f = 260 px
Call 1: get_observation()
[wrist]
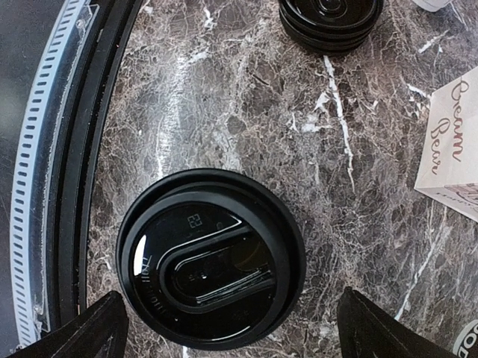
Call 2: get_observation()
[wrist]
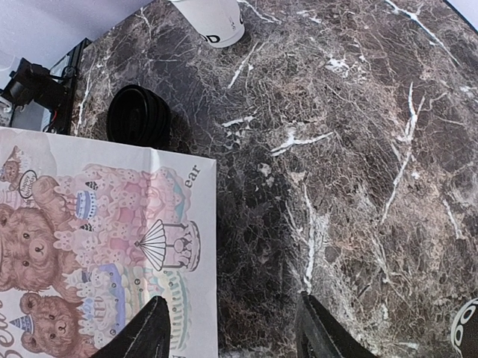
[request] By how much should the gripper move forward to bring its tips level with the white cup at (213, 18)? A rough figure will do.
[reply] 28 cm
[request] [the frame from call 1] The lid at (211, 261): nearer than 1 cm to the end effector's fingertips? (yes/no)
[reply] No
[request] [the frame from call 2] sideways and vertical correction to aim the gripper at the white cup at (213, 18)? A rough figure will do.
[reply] Left: 3 cm, up: 15 cm
